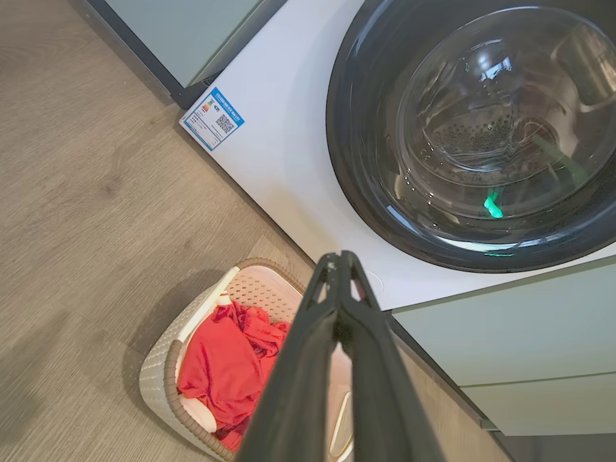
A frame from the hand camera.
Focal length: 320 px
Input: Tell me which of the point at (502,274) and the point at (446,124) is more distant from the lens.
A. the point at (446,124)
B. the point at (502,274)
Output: B.
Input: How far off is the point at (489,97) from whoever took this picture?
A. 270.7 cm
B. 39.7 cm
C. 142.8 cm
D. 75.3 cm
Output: B.
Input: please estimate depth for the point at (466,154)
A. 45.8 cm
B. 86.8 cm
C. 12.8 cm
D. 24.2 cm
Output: A.
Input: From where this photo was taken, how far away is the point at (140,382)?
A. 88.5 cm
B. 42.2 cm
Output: B.
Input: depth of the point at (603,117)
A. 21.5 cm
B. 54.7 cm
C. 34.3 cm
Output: C.
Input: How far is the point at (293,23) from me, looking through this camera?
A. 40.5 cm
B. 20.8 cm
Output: A.
